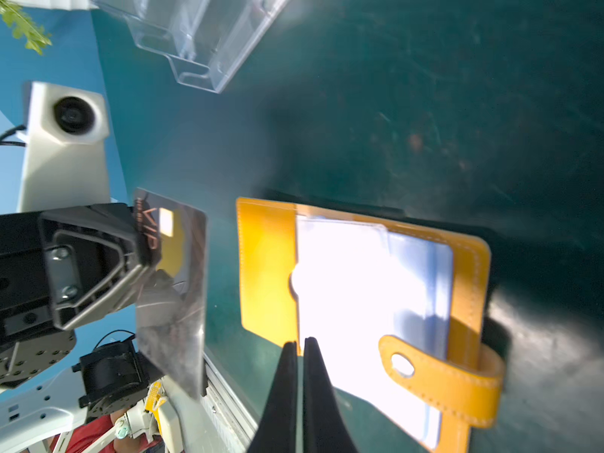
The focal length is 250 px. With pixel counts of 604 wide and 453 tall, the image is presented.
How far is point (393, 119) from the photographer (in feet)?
0.361

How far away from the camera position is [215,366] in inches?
14.97

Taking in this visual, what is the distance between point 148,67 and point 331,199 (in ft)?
1.075

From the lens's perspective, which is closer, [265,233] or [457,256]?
[457,256]

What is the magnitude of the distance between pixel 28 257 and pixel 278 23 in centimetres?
18.6

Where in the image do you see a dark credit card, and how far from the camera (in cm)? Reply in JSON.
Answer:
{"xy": [178, 298], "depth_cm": 12.0}

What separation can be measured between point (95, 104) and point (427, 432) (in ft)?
0.807

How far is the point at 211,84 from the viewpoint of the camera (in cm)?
20.2

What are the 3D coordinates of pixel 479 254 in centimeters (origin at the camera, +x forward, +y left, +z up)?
(9.6, -6.4, -0.9)

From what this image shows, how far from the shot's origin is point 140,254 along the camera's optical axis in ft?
0.399

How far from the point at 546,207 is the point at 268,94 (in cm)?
14.8

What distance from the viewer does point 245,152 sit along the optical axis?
196mm

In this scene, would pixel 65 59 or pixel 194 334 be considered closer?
pixel 194 334

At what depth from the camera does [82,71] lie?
0.498m

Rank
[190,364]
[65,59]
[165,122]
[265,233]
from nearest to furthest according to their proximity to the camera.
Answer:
[190,364]
[265,233]
[165,122]
[65,59]

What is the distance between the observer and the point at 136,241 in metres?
0.121

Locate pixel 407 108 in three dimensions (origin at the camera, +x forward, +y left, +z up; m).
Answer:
(0.105, -0.044, 0.046)

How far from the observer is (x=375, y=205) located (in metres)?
0.127
